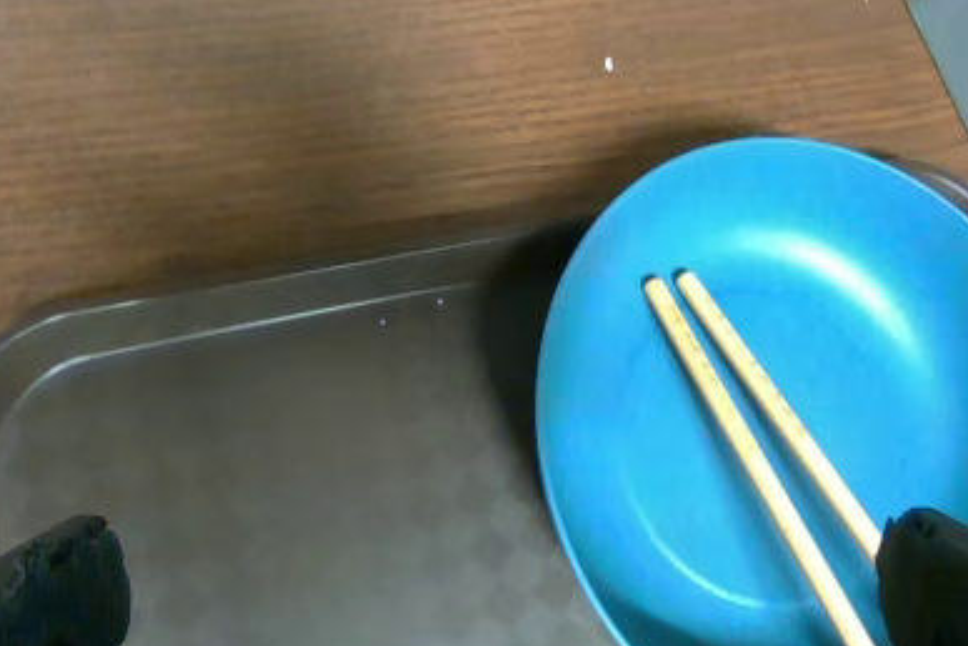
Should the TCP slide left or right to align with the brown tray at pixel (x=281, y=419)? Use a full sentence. Relative to my fingers, the brown tray at pixel (x=281, y=419) is on my left.
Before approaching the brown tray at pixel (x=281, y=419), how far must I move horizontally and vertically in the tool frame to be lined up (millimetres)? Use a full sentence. The sideways and vertical offset from the gripper's axis to the brown tray at pixel (x=281, y=419) is 70 millimetres to the left and 91 millimetres down.
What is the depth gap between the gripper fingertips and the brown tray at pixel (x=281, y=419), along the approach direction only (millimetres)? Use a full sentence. Ignoring sideways offset, the brown tray at pixel (x=281, y=419) is ahead of the fingertips along the gripper's axis by 148 millimetres.
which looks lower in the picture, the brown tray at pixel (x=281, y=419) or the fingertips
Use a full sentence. In the picture, the fingertips appear lower than the brown tray at pixel (x=281, y=419).
